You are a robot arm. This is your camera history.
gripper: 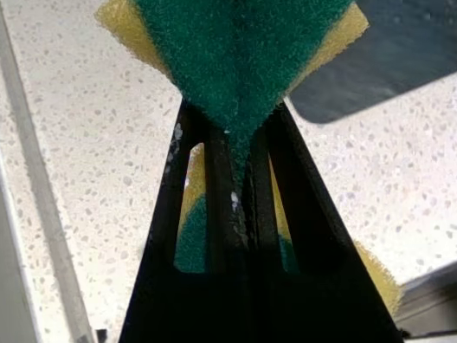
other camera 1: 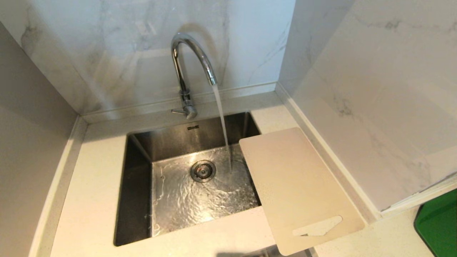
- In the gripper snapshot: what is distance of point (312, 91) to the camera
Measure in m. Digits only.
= 0.608
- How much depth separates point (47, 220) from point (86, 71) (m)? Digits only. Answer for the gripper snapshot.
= 0.060
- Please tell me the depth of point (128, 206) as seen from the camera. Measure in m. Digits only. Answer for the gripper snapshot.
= 0.327
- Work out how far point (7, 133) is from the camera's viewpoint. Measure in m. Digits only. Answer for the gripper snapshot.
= 0.300
